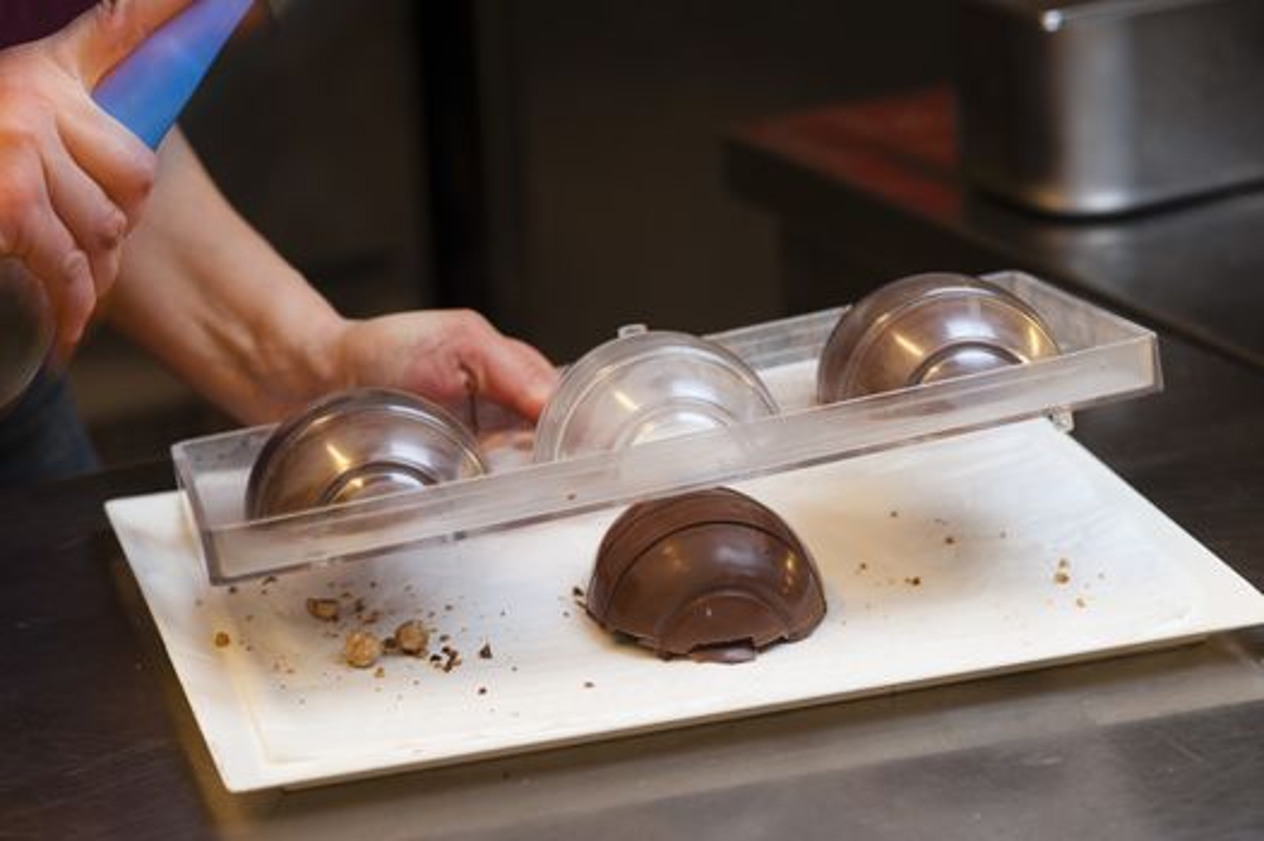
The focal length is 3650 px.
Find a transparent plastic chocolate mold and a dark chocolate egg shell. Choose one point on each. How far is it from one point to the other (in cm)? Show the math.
Transparent plastic chocolate mold: at (671, 460), depth ~ 104.1 cm
Dark chocolate egg shell: at (705, 577), depth ~ 105.2 cm
Gap in the image plane ~ 3.5 cm
Depth gap = 105.2 - 104.1 = 1.1 cm
Total distance = sqrt(gap in the image plane**2 + depth gap**2) = sqrt(3.5**2 + 1.1**2) = 3.7 cm
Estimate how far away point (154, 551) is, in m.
1.157
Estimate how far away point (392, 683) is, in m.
1.056
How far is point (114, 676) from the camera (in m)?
1.093
